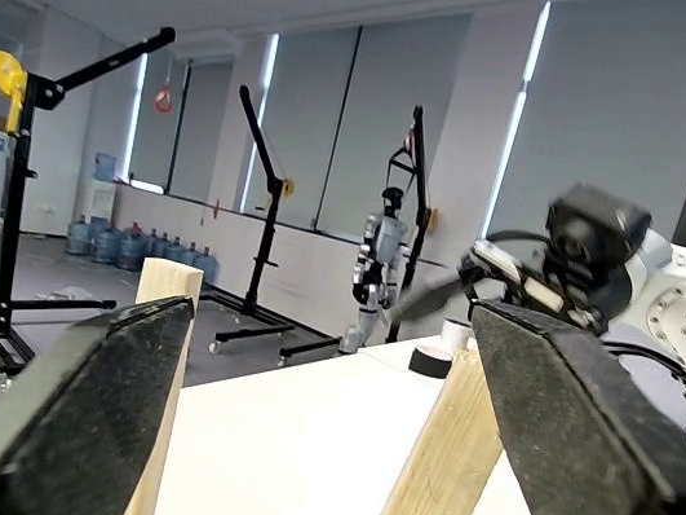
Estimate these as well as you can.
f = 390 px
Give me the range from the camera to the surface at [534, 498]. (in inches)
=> about 2.6 inches
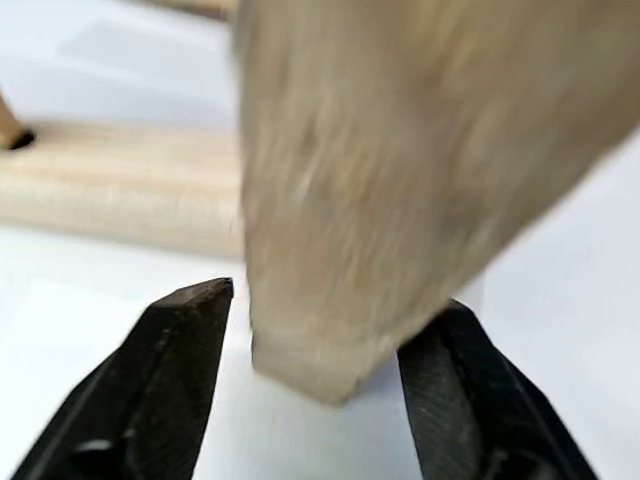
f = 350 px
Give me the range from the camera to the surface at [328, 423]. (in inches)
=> about 4.0 inches
